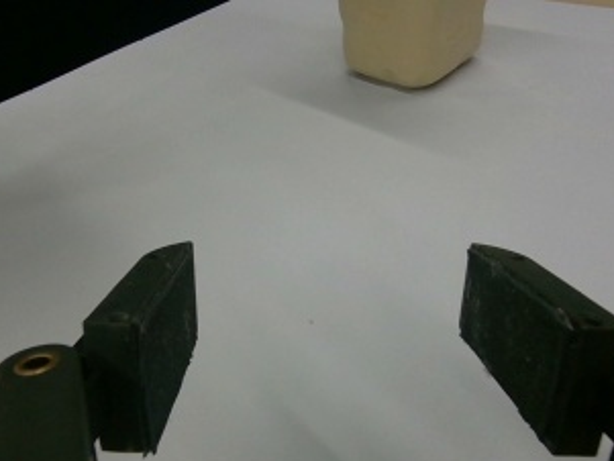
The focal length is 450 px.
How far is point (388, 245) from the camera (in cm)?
21.3
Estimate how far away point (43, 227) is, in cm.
27.2
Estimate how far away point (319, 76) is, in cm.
35.1
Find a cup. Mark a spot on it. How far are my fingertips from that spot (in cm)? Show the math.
Where the fingertips would meet: pixel (326, 270), depth ≈ 11.2 cm
Cup: pixel (411, 39), depth ≈ 27.8 cm
Forward = object depth - fingertip depth = 27.8 - 11.2 = 16.6 cm
Right of the fingertips ≈ 6.7 cm
Down from the fingertips ≈ -13.5 cm
Straight-line distance = sqrt(forward^2 + right^2 + down^2) = sqrt(16.6^2 + 6.7^2 + (-13.5)^2) = 22.4 cm
